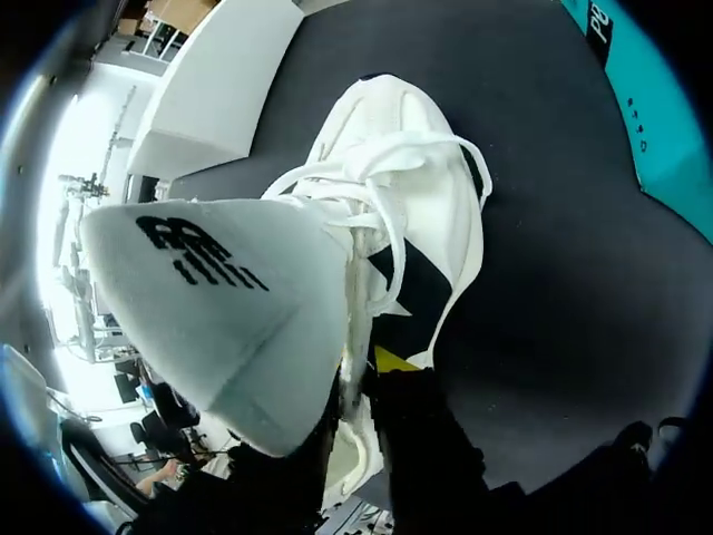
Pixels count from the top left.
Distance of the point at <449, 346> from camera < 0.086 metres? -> nope
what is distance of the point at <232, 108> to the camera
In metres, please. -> The depth is 0.211 metres.
